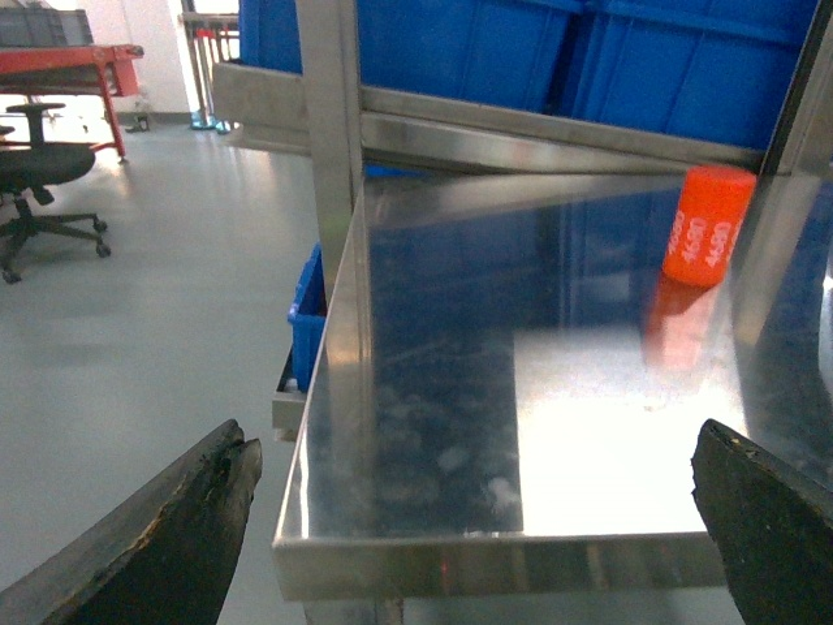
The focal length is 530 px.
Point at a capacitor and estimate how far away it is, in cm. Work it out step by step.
Position in the image: (708, 224)
Opposite edges: (675, 216), (736, 233)
Apparent span = sqrt((736 - 675)**2 + (233 - 216)**2) = 63 px
Physical span ~ 4.5 cm
Distance = focal length * physical span / apparent span = 530 * 4.5 / 63 = 37.9 cm
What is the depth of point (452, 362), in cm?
32.7
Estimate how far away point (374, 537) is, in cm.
22.0
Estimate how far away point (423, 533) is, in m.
0.222
